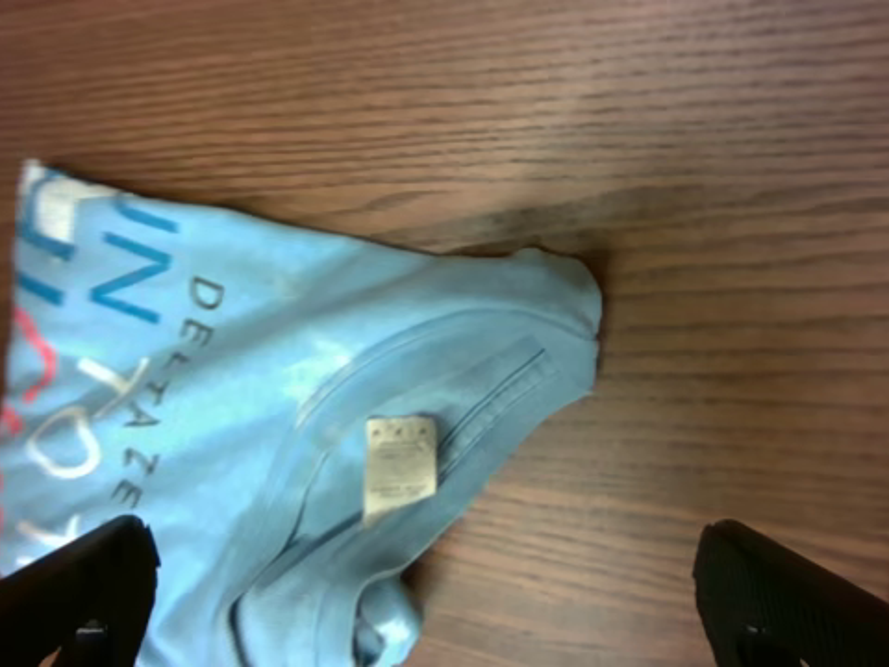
**Give your best guess for how wide the white tag at (402, 436) is. A rough figure will do.**
0.03 metres

**depth from camera for the blue T-shirt
A rough figure will do.**
0.25 metres

**Give me the depth of the white tag at (402, 436). A rough figure will do.**
0.23 metres

